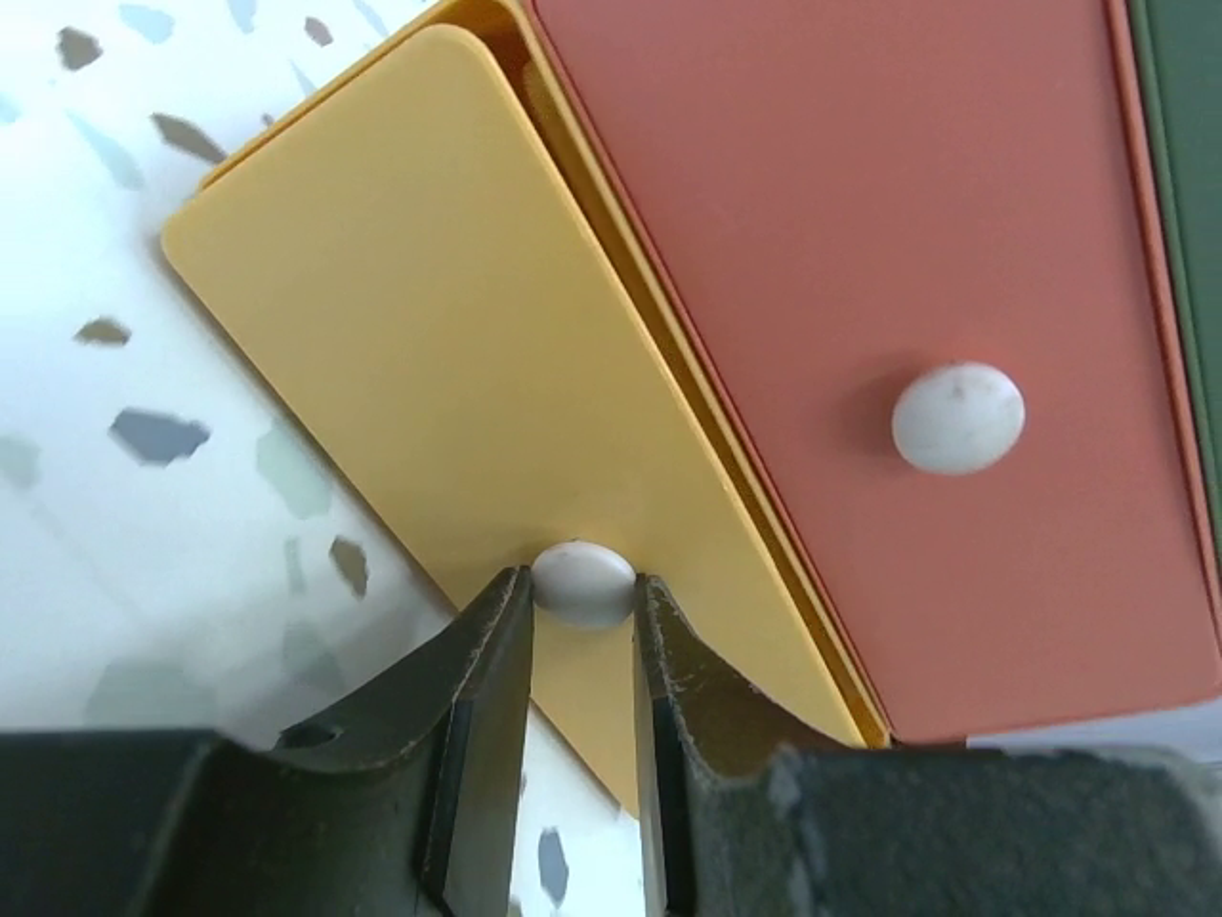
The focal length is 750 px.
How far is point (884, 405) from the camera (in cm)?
13.1
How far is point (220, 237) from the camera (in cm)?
12.2
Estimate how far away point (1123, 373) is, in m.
0.122
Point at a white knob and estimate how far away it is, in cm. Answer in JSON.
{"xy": [961, 415], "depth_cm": 12.4}
